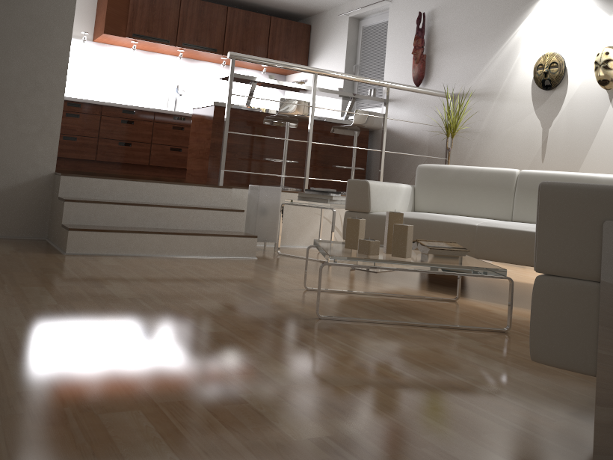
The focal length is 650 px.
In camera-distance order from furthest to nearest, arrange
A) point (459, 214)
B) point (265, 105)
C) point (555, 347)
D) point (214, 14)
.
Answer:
point (265, 105) → point (214, 14) → point (459, 214) → point (555, 347)

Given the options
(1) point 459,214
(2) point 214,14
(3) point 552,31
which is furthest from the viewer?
(2) point 214,14

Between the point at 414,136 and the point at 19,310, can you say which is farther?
the point at 414,136

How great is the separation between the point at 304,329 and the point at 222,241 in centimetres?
194

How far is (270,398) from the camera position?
5.53 ft

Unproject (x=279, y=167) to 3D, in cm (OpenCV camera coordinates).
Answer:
(-27, -64, 672)

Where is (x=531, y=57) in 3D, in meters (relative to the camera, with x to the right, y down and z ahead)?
(1.88, -1.43, 5.31)

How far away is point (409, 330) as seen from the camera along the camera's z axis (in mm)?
2601

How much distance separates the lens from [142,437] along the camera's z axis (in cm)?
138

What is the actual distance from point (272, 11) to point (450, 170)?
4.97m

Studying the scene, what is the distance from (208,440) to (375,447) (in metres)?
0.34

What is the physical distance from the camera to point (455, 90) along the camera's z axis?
241 inches

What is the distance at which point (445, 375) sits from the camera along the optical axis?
203 cm

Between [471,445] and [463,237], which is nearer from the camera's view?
[471,445]

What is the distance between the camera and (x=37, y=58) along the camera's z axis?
14.1ft

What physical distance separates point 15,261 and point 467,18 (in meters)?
4.49

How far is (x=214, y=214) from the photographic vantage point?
14.8ft

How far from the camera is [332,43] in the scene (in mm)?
8117

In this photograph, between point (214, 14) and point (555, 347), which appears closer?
point (555, 347)

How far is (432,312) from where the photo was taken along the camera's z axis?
3.04 metres

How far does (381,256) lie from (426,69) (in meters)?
4.20

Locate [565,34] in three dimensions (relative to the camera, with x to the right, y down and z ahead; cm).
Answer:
(206, -154, 501)

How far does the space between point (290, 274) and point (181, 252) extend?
769mm
